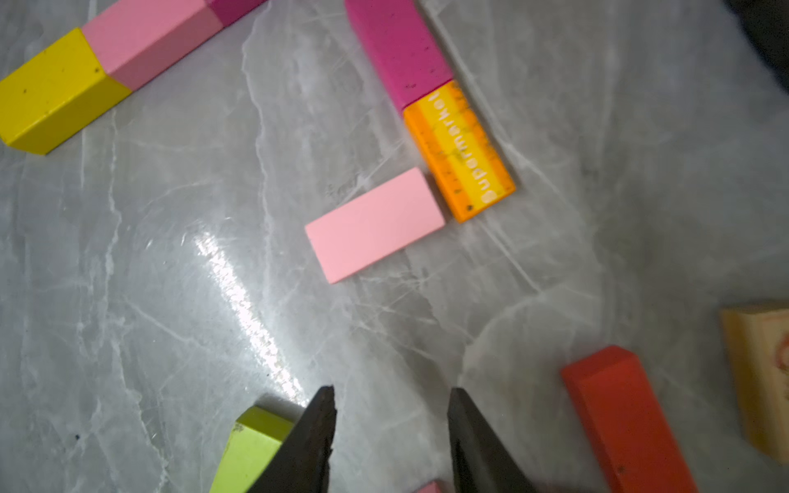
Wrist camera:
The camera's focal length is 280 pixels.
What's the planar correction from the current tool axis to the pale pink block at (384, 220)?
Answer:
0.4 centimeters to the left, 4.0 centimeters up
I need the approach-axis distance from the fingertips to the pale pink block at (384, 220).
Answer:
About 5.8 centimeters
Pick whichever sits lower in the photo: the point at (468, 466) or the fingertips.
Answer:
The point at (468, 466)
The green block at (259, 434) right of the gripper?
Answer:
No
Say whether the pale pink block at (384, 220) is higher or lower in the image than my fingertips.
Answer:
Higher
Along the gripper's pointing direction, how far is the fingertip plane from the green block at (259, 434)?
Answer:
About 1.3 centimeters
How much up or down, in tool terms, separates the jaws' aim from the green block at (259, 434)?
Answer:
3.9 centimeters down
